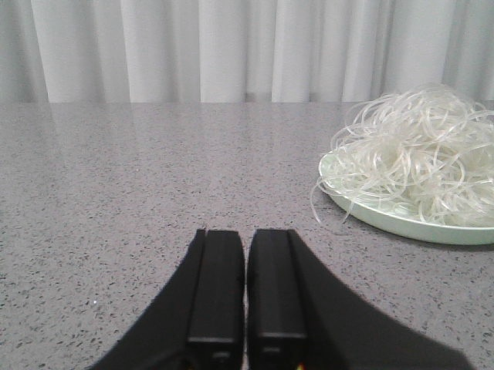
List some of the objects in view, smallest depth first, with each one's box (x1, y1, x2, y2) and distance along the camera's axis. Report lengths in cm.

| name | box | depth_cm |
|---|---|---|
| light green plate | [319, 153, 494, 245] | 28.0 |
| white noodle pile | [317, 85, 494, 227] | 29.8 |

